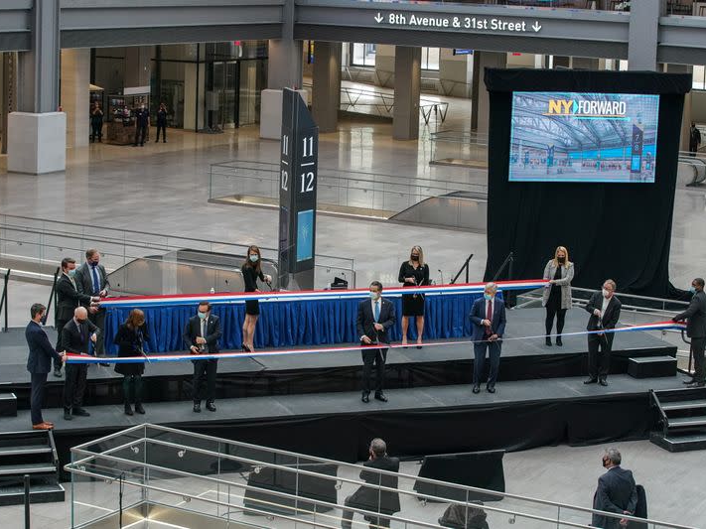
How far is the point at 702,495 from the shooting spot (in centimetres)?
1663

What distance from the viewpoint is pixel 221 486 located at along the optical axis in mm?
13341

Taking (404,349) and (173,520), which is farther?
(404,349)

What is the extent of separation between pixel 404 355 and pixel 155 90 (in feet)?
109

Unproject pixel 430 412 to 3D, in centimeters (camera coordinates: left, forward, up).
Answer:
(-100, 1788, -192)

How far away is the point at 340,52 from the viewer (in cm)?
5100

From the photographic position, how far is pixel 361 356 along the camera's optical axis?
1878 centimetres

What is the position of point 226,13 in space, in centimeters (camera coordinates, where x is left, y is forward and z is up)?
(401, 4384, 799)

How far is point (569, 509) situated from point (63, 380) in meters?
7.19

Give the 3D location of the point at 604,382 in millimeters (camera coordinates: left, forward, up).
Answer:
(-3477, 19084, -1636)

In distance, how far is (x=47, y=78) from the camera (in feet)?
123

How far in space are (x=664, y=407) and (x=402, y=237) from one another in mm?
12839

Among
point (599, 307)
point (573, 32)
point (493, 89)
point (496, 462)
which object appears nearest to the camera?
point (496, 462)

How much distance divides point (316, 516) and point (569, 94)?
12.7 metres

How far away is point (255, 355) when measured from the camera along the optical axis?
1854cm

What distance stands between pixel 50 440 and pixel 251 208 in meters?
18.4

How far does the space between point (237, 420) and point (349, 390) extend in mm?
1979

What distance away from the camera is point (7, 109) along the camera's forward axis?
42.2 metres

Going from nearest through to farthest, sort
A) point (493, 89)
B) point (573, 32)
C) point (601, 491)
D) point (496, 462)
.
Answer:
point (601, 491)
point (496, 462)
point (493, 89)
point (573, 32)

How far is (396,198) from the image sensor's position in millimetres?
34315

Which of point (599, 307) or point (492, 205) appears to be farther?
point (492, 205)

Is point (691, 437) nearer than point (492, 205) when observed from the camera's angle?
Yes

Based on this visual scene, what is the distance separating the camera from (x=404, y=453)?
17892mm
